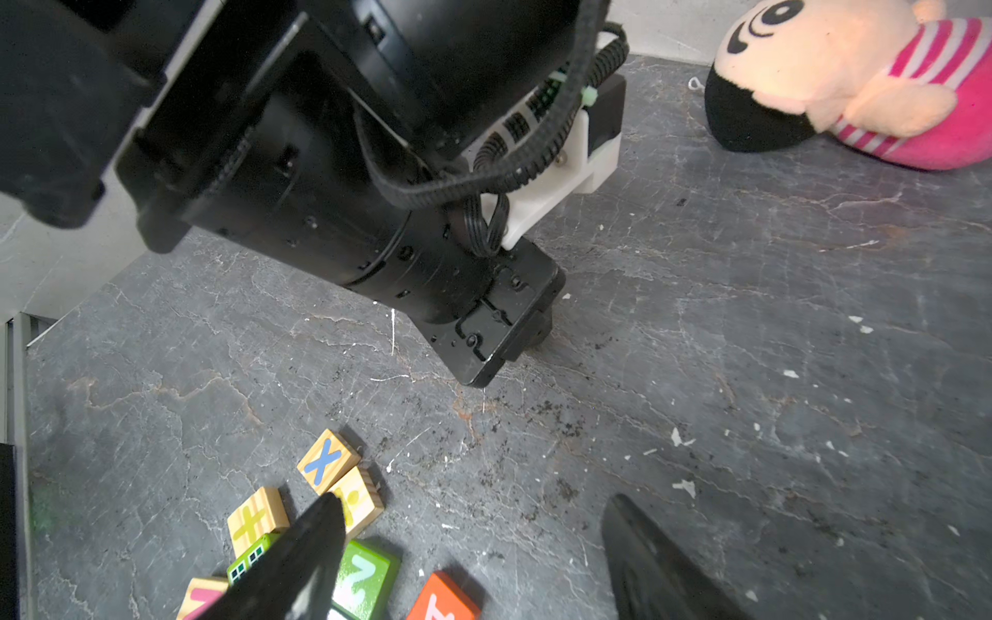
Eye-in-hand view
(1) With respect to the gripper, is the block located at x=260, y=517 located on the left or on the right? Tell me briefly.
Solution: Left.
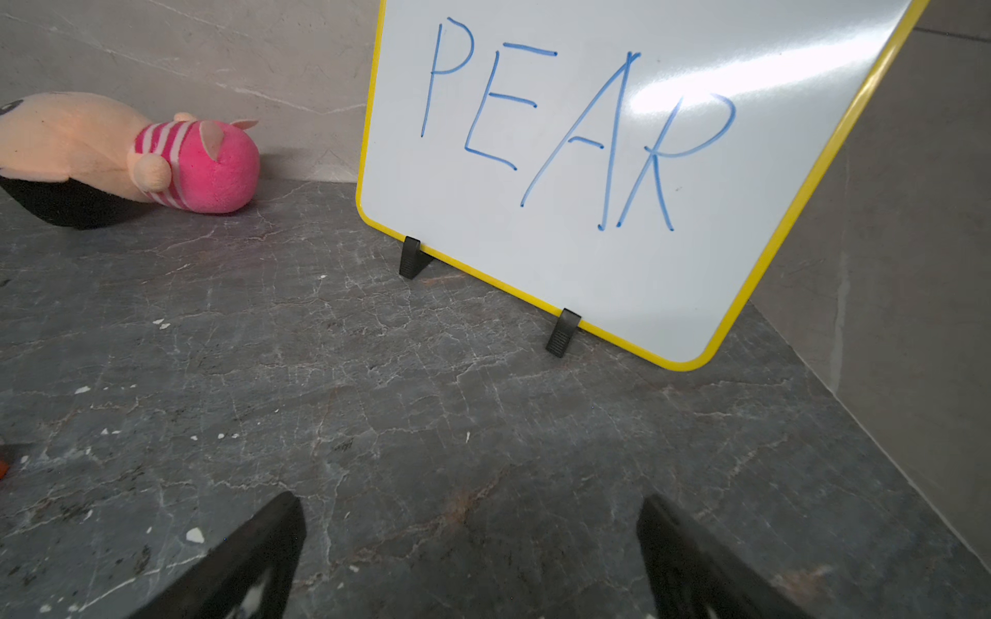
(2) With respect to the gripper, is the plush doll located at x=88, y=160 located on the left or on the right? Tell me briefly.
Solution: Left.
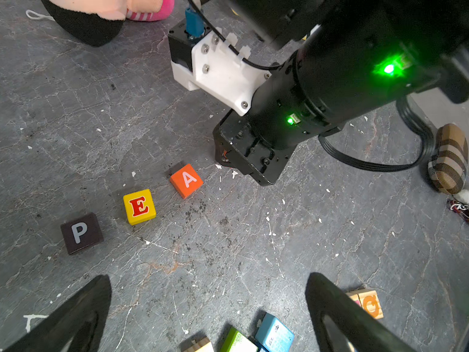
(3) With respect to the gripper, is the blue block located at x=274, y=336 located on the left or on the right? Tell me briefly.
Solution: Right.
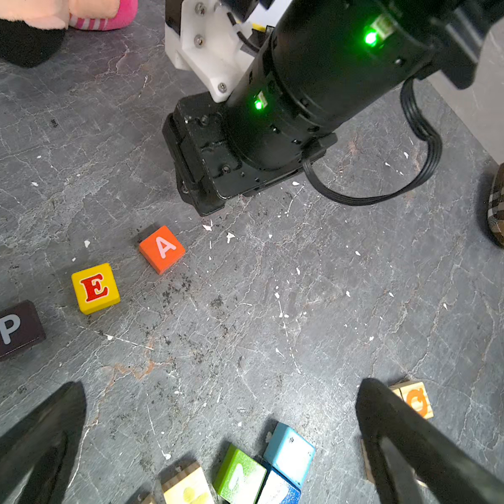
(4) With respect to the gripper, is the blue block located at x=290, y=452 located on the left or on the right? Tell me briefly.
Solution: Right.
